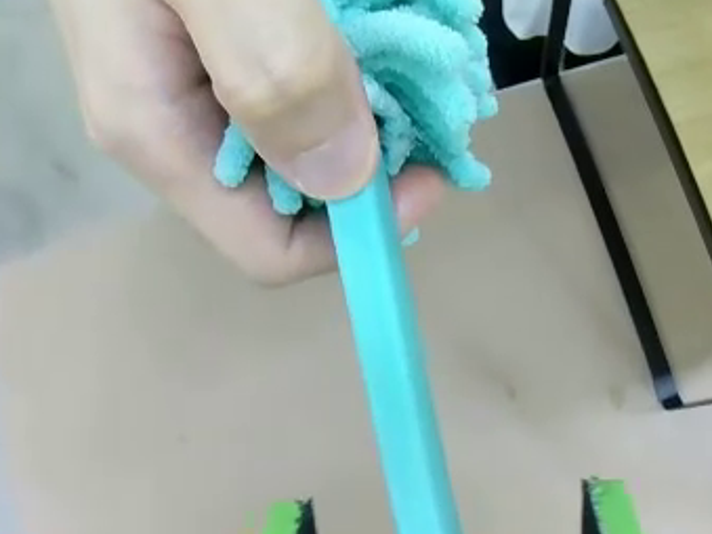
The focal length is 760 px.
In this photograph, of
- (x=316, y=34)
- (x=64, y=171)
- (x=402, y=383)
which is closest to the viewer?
(x=316, y=34)

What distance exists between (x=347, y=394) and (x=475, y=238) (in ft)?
0.37

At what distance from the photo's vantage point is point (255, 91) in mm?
110

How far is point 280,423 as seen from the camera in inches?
16.63

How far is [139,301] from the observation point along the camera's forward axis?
1.488 feet

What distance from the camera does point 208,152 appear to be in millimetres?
137

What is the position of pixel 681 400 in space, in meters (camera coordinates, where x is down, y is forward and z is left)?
(0.071, 0.384, -0.176)

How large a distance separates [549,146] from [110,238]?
0.28 meters

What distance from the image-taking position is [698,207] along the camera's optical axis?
10.09 inches

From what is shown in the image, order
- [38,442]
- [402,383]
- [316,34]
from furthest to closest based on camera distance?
[38,442], [402,383], [316,34]

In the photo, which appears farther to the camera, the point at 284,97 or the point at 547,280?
the point at 547,280

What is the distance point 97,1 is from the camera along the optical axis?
12.2 centimetres

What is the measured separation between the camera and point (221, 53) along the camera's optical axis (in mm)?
110

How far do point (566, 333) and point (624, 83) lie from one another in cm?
15.8

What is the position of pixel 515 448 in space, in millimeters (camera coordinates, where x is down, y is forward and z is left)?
(98, 397, -86)

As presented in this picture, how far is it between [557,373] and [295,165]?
313 mm

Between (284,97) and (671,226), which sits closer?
(284,97)

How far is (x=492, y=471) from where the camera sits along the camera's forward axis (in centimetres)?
39.7

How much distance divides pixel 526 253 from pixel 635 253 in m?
0.06

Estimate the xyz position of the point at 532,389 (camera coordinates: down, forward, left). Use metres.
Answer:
(0.066, 0.403, -0.095)

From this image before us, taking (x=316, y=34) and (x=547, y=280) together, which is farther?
(x=547, y=280)

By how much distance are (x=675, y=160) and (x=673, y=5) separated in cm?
6.4

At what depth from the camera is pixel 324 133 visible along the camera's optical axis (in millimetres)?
118
